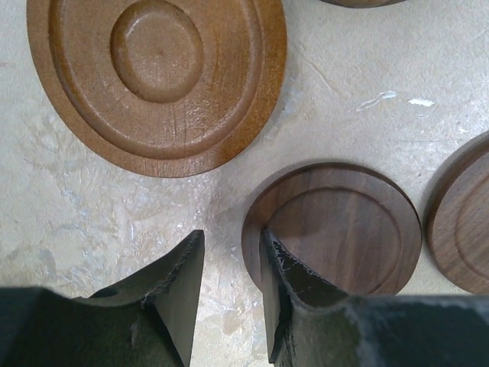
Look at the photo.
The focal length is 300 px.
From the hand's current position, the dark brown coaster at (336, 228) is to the right.
